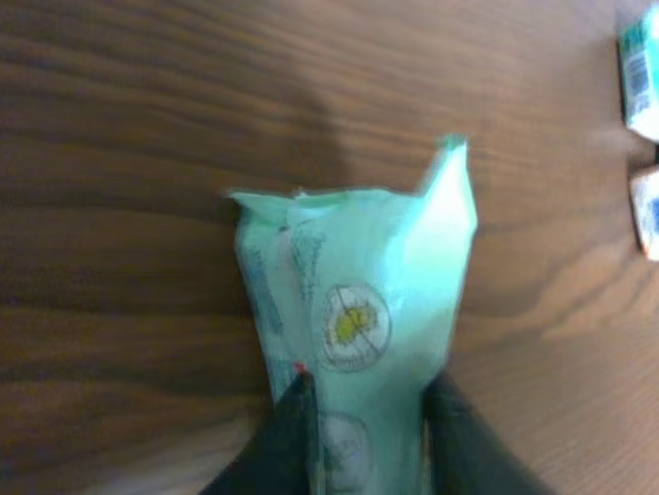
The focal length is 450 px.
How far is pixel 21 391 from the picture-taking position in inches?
3.84

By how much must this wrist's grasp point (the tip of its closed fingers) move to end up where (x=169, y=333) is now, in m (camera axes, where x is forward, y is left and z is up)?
(0.021, 0.047, 0.013)

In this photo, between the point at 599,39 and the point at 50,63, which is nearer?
the point at 50,63

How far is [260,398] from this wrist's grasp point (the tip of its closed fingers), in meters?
0.041

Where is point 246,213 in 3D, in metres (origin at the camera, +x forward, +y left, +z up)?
(0.128, 0.023, 0.009)

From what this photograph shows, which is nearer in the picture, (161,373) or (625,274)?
(161,373)

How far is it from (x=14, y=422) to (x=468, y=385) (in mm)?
143

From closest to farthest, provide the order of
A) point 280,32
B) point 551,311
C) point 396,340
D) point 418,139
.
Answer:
point 396,340 → point 280,32 → point 418,139 → point 551,311

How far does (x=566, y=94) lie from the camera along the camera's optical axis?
0.834 feet

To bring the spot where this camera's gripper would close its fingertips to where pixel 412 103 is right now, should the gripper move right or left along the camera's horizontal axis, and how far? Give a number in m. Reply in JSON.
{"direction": "right", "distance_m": 0.027}

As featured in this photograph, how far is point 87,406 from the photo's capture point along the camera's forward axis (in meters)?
0.104

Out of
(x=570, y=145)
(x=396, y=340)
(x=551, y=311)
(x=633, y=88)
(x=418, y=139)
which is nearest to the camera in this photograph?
(x=396, y=340)

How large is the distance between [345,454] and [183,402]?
0.052m

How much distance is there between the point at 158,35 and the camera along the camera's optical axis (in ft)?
0.408

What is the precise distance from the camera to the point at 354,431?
8.1 centimetres

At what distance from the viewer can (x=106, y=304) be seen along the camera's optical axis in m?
0.109

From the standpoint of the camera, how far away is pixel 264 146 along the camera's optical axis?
0.138 metres

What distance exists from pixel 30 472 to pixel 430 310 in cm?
8.9

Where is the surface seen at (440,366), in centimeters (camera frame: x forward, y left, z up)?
(8.7, -2.2, -2.4)

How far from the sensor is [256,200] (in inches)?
5.05

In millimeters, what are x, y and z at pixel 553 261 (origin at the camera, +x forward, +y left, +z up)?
(220, -115, -7)

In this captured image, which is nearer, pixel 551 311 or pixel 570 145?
pixel 551 311

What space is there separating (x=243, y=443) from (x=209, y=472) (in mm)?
11

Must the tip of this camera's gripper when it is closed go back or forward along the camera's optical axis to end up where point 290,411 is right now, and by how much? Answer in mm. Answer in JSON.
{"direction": "back", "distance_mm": 18}

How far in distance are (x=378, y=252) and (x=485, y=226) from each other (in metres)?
0.127

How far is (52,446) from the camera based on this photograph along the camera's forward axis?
9.9cm

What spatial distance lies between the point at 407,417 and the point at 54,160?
0.097m
